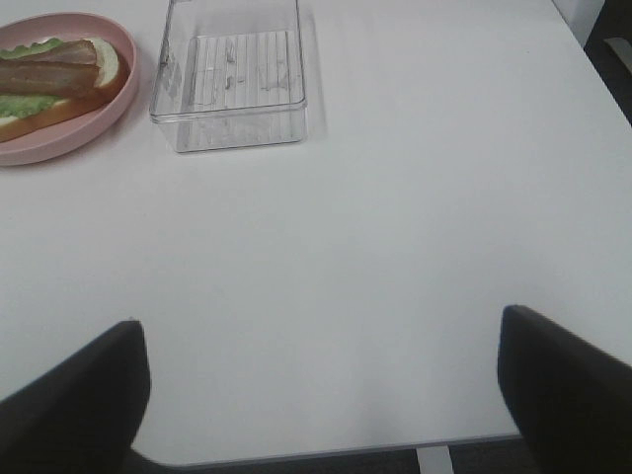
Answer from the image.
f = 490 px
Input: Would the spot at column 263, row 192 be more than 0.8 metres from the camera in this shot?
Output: Nope
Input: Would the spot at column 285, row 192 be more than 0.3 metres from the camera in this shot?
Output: Yep
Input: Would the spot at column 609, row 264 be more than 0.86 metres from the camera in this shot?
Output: Nope
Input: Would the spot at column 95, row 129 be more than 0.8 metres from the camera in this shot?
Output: Nope
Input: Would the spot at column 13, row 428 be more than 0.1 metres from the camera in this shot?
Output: Nope
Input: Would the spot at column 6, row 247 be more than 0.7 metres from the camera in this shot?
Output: Nope
